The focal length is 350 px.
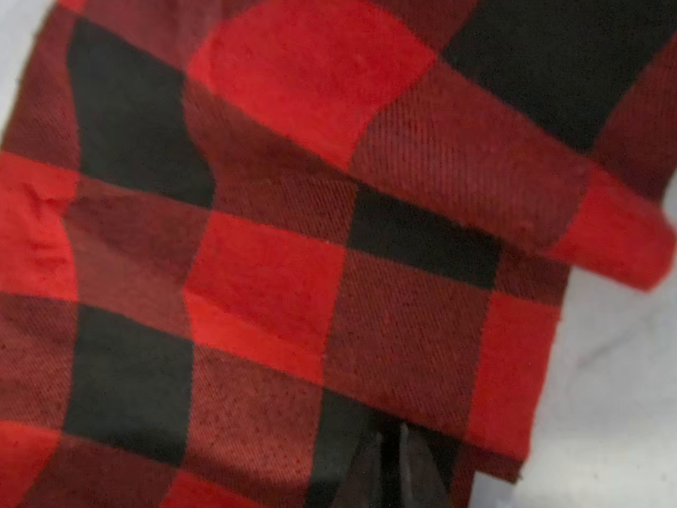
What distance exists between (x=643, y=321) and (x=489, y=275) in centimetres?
3.8

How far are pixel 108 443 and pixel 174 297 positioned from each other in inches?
1.95

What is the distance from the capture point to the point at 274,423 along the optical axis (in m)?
0.101

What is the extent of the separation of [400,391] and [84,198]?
0.097 m

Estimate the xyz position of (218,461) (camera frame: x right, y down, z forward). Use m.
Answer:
(-0.033, 0.055, 0.107)

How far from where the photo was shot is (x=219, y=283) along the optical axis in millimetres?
99

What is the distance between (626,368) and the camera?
0.078 metres

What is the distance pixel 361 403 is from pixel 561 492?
56mm

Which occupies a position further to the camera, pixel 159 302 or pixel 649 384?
pixel 159 302

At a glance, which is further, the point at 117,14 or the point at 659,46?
the point at 117,14

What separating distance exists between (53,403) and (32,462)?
1.7 cm

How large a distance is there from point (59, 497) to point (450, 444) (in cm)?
11.2

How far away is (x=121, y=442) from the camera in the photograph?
0.115 m

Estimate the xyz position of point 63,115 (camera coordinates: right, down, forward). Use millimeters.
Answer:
(-70, -33, 102)

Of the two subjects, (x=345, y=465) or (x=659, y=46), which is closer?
(x=659, y=46)

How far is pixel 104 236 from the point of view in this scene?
104mm

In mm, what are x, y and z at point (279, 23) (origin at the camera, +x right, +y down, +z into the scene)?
(-12, -48, 81)

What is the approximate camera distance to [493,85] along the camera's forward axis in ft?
0.249

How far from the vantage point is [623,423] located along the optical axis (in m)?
0.079

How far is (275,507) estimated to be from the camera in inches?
4.08

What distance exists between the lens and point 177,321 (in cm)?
10.4
